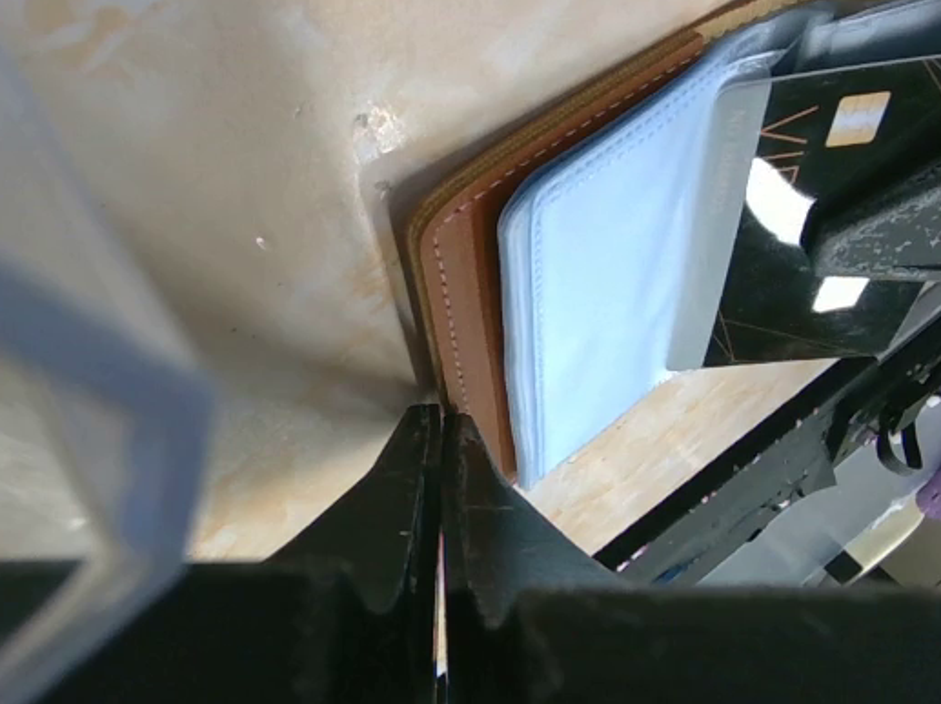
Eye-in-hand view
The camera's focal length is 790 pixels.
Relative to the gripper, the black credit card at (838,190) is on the right.
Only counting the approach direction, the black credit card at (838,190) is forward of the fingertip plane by 3.5 centimetres.
